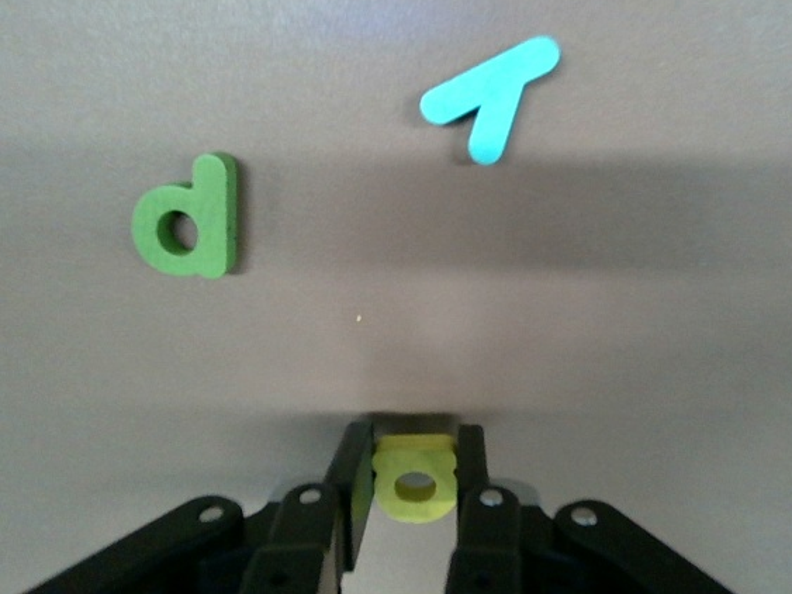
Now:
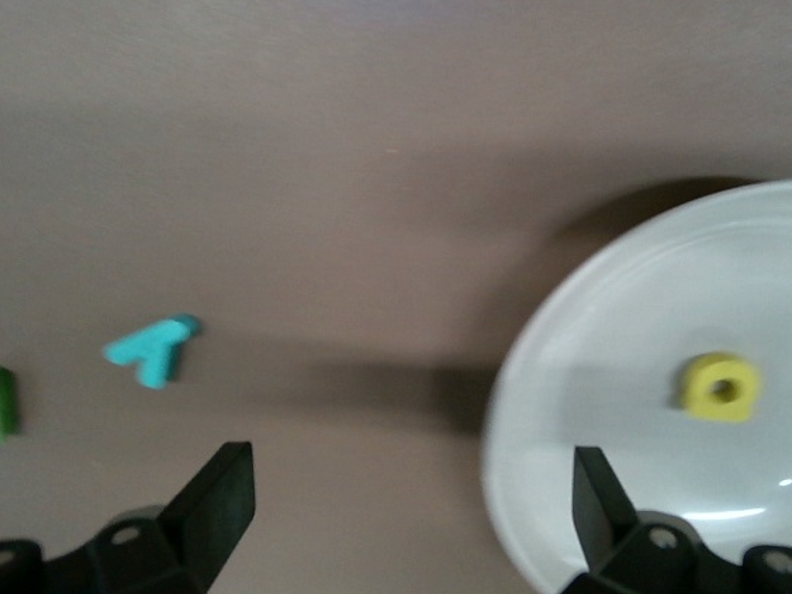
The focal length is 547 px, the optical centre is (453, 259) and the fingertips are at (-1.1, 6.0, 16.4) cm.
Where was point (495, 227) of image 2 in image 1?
out of view
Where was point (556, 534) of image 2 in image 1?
out of view
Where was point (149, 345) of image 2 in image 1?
[496, 85]
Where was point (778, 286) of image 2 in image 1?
out of view
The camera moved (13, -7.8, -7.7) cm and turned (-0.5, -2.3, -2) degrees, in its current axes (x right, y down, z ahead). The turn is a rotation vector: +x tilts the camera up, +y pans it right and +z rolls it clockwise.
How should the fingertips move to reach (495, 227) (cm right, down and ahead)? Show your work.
Same point in image 1: out of view, so can't triangulate
Depth by eye ≈ 19.7 cm
Right of the camera = (x − centre x) × depth ÷ focal length = (495 − 453) × 19.7 ÷ 547 = 1.5 cm
Down from the camera = (y − centre y) × depth ÷ focal length = (227 − 259) × 19.7 ÷ 547 = -1.2 cm
From the fingertips = (right, down, depth) − fingertips = (1.5, -1.2, 19.7) − (-1.1, 6.0, 16.4) = (2.6, -7.2, 3.3) cm
Between the fingers? no
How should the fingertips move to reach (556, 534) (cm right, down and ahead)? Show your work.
Same point in image 1: out of view, so can't triangulate
Depth by eye ≈ 22.0 cm
Right of the camera ≈ 4.2 cm
Down from the camera ≈ 11.2 cm
From the fingertips = (right, down, depth) − fingertips = (4.2, 11.2, 22.0) − (-1.1, 6.0, 16.4) = (5.3, 5.2, 5.6) cm
Between the fingers? no
